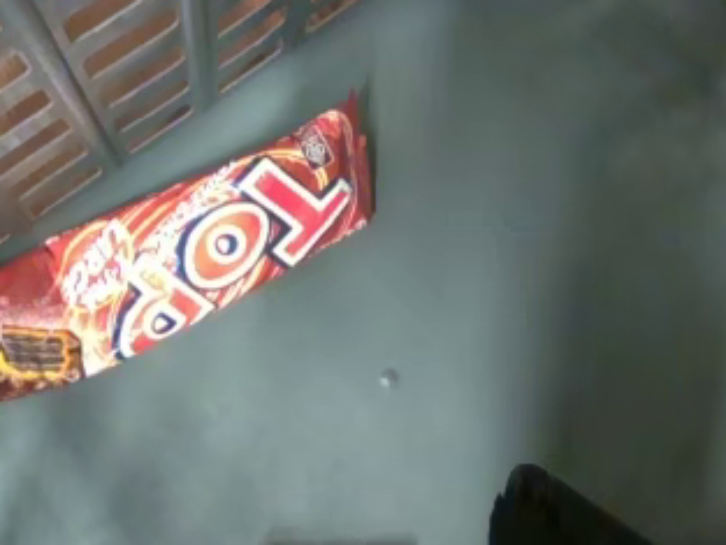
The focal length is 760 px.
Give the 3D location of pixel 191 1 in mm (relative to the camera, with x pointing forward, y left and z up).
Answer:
(168, 40, 63)

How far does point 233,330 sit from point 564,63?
158mm

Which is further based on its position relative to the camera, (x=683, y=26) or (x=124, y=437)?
(x=683, y=26)

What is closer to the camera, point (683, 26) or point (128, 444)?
point (128, 444)

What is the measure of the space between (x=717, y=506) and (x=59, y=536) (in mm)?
233

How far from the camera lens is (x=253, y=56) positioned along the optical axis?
0.238 metres

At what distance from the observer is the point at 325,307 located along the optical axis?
0.273 m

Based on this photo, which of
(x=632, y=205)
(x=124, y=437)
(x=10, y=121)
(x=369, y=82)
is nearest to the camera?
(x=10, y=121)

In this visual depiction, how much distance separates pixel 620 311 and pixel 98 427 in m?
0.192

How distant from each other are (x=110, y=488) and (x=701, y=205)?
238 millimetres

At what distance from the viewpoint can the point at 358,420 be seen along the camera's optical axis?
27.4 cm

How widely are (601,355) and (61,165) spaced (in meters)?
0.201

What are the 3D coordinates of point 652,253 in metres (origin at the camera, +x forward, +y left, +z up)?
(0.299, -0.103, 0.007)

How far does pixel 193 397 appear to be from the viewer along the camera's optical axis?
0.261 m

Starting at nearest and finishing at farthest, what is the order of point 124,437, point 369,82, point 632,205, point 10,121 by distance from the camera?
point 10,121 < point 124,437 < point 369,82 < point 632,205

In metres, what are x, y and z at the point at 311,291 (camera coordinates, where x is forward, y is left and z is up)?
(0.272, 0.019, -0.007)

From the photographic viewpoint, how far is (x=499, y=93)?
11.37 inches

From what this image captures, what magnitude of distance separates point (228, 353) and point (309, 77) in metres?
0.103

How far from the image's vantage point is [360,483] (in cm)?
27.3

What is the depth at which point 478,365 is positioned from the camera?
0.284 metres

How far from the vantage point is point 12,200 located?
207 mm

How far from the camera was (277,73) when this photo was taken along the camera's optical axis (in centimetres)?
26.5

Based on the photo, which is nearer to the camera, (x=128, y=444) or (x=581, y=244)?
(x=128, y=444)
